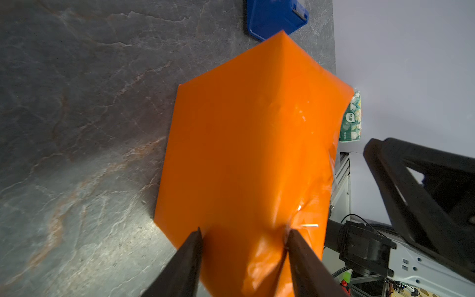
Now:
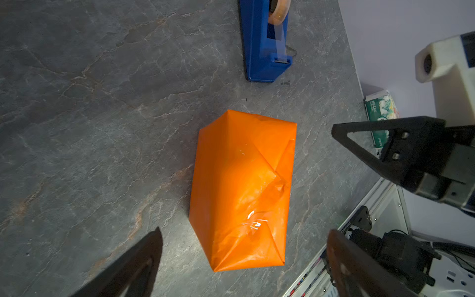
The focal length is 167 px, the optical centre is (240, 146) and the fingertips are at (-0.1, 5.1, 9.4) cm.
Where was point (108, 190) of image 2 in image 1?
out of view
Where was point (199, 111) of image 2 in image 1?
[179, 55]
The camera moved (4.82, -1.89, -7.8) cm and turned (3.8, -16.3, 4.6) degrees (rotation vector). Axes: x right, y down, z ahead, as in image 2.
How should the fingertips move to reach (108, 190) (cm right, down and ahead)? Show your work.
Same point in image 1: out of view, so can't triangulate
Depth: about 21.3 cm
Right of the camera: about -16.9 cm
Down from the camera: about 5.3 cm
Offset = (right, down, depth) - fingertips = (-16.9, 5.3, 21.3) - (-0.1, 5.1, 9.4) = (-16.8, 0.2, 11.9) cm
Between the fingers? no
